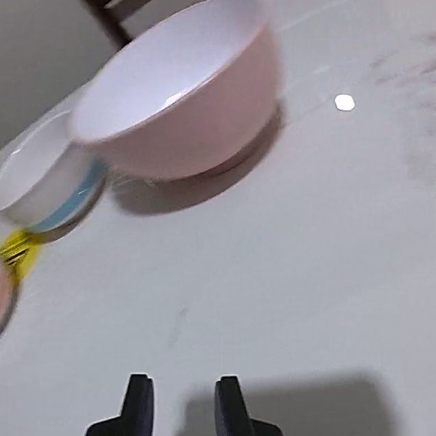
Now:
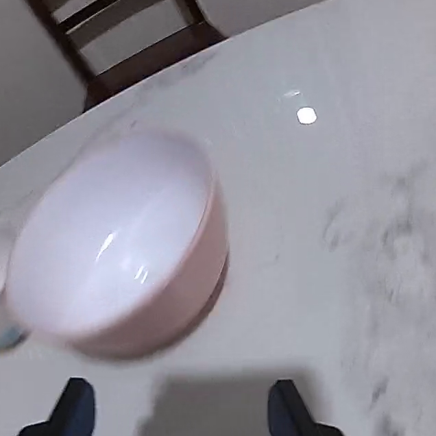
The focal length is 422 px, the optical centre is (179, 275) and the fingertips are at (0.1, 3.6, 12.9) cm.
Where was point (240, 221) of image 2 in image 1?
[290, 83]
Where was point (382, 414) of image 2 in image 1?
out of view
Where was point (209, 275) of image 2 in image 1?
[263, 104]
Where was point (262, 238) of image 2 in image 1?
[312, 90]
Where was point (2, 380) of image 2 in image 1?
[55, 261]
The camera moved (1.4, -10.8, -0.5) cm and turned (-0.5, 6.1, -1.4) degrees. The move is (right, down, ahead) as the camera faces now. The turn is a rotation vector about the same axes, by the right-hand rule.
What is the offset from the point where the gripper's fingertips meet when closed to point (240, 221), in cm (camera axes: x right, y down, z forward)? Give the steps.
In image 1: (290, 83)
Lens distortion: too large to triangulate
Depth by eye: about 30.1 cm
Right of the camera = (x - centre x) * depth / focal length = (240 - 179) * 30.1 / 422 = 4.4 cm
Down from the camera = (y - centre y) * depth / focal length = (221 - 275) * 30.1 / 422 = -3.9 cm
From the fingertips = (right, down, depth) - fingertips = (4.4, -3.9, 30.1) - (0.1, 3.6, 12.9) = (4.3, -7.5, 17.2) cm
If I closed now, would that point be between the fingertips? no
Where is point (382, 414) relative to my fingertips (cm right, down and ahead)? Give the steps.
In image 1: out of view, so can't triangulate
Depth by eye: about 18.9 cm
Right of the camera: about 10.4 cm
Down from the camera: about 7.1 cm
From the fingertips = (right, down, depth) - fingertips = (10.4, 7.1, 18.9) - (0.1, 3.6, 12.9) = (10.3, 3.5, 6.0) cm
If I closed now, would that point be between the fingertips? no
